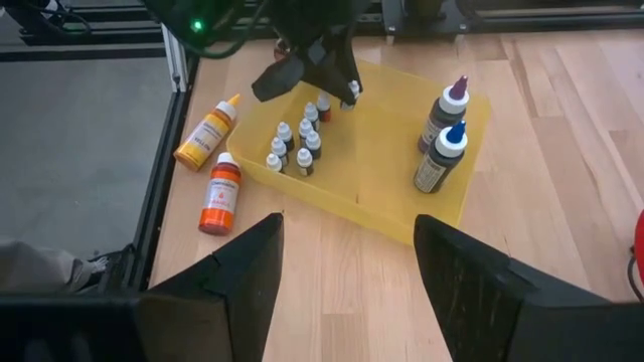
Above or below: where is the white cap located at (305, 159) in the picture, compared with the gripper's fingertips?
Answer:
above
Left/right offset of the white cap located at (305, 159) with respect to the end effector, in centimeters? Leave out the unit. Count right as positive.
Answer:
-2.9
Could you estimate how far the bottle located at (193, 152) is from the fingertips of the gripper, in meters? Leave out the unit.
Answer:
0.335
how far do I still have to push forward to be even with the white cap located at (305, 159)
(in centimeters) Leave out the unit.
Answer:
26.4
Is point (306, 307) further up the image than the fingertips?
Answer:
no
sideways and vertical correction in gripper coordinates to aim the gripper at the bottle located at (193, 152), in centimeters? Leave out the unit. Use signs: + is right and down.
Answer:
[-16.6, 5.3]
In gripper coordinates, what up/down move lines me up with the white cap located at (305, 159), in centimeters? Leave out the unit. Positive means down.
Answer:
5.5
